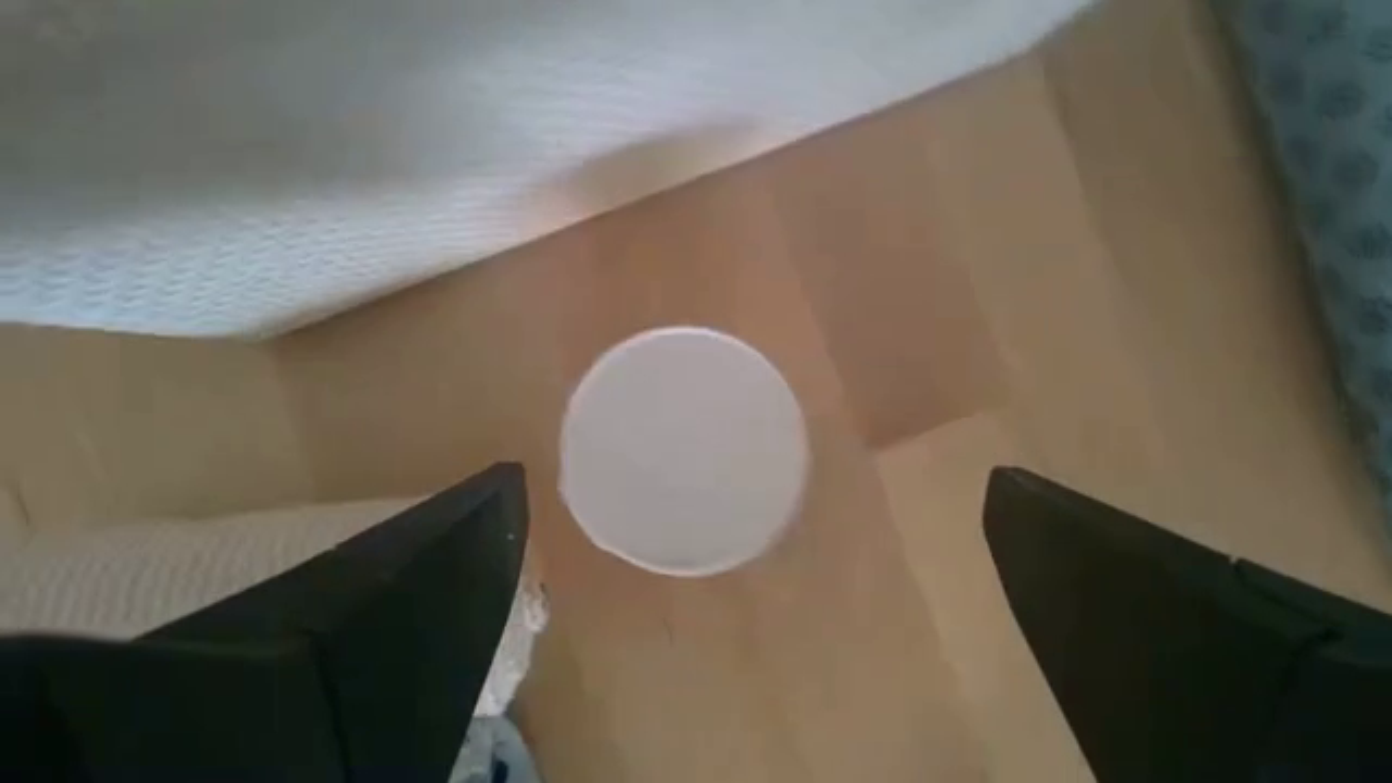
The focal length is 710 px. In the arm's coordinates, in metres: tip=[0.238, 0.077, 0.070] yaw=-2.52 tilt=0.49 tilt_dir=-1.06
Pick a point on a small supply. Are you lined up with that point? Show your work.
Small supply: pixel (686, 451)
Where the gripper would land: (745, 506)
Error right in the image: about -0.010 m
Error up in the image: about 0.010 m
Image right, in the arm's axes = (cos(yaw), sin(yaw)) = (cos(-2.52), sin(-2.52)) = (-0.813, -0.582)
Image up, in the arm's axes = (-sin(yaw), cos(yaw)) = (0.582, -0.813)
Move = error right * image right + error up * image up = -0.010 * (-0.813, -0.582) + 0.010 * (0.582, -0.813) = (0.014, -0.002) m
Target = tip + move = (0.238, 0.077) + (0.014, -0.002) = (0.252, 0.075) m
Distance to move = sqrt(0.014^2 + (-0.002)^2) = 0.014 m
Lined up (within 0.02 m)? 0.014 < 0.02, so yes
